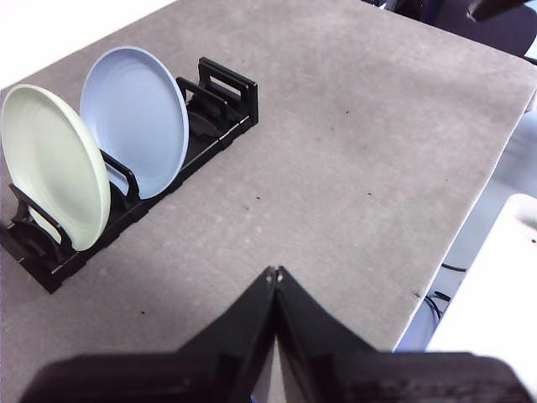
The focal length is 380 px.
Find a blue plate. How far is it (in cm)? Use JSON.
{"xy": [132, 109], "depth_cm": 52.9}
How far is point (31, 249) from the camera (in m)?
0.458
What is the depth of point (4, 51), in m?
0.671
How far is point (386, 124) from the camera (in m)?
0.659
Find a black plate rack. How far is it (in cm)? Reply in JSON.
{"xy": [222, 104], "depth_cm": 57.4}
